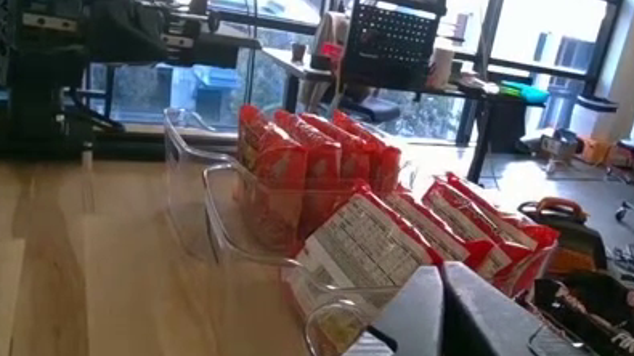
Q1. Is the spot at column 74, row 283 nearer the camera than the spot at column 146, row 133 is?
A1. yes

Q2. Check if the spot at column 159, row 214 is closer to camera than the spot at column 615, row 106.
A2. yes

Q3. Which is closer: the spot at column 331, row 146, the spot at column 429, row 0?
A3. spot at column 331, row 146

Q4. Based on this photo, what's the distance between the spot at column 331, row 146 and the spot at column 429, row 0, in cm? Roughly is fine. Just the number.
A4. 224

